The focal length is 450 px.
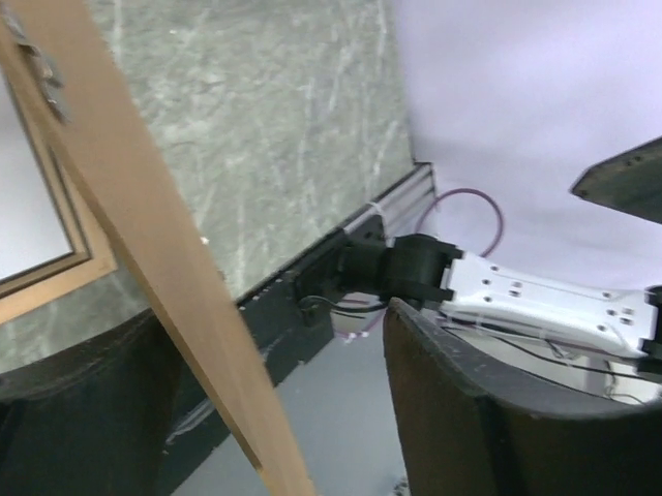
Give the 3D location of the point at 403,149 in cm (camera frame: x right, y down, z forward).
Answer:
(11.3, -15.5, 70.9)

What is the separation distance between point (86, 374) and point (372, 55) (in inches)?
24.21

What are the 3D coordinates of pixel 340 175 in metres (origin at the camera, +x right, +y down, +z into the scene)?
(0.012, -0.094, 0.578)

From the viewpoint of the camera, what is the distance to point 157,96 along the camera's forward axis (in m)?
0.360

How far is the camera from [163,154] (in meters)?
0.369

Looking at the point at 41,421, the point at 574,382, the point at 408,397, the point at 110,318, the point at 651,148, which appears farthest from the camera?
the point at 574,382

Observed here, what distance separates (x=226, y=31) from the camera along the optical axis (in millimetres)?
410

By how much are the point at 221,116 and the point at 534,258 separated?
0.557 m

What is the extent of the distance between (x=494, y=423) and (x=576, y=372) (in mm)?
797

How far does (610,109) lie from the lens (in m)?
0.586

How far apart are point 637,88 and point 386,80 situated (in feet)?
1.015

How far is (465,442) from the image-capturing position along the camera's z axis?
0.074 m

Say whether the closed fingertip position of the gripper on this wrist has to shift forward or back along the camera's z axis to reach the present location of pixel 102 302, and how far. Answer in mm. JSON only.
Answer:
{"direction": "forward", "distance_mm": 189}

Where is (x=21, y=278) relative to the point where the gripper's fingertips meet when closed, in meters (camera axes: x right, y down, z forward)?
(-0.193, 0.002, 0.137)

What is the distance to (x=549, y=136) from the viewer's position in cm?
64.1

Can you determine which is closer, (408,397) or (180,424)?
(408,397)

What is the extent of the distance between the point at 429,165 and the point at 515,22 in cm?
24.4

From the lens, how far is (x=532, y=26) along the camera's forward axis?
59.4cm

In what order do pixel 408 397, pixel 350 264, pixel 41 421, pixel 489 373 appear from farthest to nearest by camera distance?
pixel 350 264, pixel 408 397, pixel 489 373, pixel 41 421

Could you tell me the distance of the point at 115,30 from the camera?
32.8 centimetres

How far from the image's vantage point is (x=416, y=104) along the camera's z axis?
73.0 centimetres

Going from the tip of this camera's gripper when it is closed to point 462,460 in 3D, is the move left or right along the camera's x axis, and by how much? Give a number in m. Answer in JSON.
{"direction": "right", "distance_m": 0.037}

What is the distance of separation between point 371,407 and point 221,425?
1.016ft

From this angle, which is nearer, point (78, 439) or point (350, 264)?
point (78, 439)

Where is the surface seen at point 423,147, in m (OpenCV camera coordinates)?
(0.154, -0.169, 0.758)

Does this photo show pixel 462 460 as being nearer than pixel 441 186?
Yes

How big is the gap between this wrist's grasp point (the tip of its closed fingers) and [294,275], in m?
0.364
